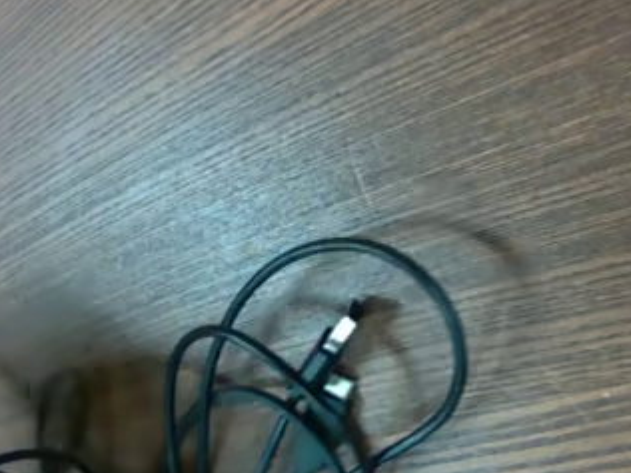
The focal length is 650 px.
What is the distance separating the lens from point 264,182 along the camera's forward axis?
0.196 metres

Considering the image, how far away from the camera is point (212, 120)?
8.03 inches

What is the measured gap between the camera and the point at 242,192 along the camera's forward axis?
0.201 metres

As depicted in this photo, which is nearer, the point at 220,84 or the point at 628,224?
the point at 628,224

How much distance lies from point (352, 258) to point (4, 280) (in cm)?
16.0

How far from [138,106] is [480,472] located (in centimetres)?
15.6

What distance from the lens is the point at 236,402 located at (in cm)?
21.2

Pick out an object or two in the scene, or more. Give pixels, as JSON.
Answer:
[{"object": "cables", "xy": [300, 400]}]

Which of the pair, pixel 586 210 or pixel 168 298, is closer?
pixel 586 210

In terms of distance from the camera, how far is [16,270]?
0.262 meters

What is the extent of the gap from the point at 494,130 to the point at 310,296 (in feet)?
0.234

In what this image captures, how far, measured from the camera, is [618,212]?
0.482 ft

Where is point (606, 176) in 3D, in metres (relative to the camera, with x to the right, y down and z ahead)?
(0.067, -0.014, 0.148)

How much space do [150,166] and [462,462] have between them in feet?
0.445

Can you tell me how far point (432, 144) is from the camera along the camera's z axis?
0.168m

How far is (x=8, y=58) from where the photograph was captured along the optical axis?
25.0 centimetres

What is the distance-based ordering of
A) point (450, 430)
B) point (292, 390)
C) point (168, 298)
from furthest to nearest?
point (168, 298)
point (292, 390)
point (450, 430)

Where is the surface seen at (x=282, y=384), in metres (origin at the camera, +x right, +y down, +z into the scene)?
(-0.010, 0.047, 0.202)
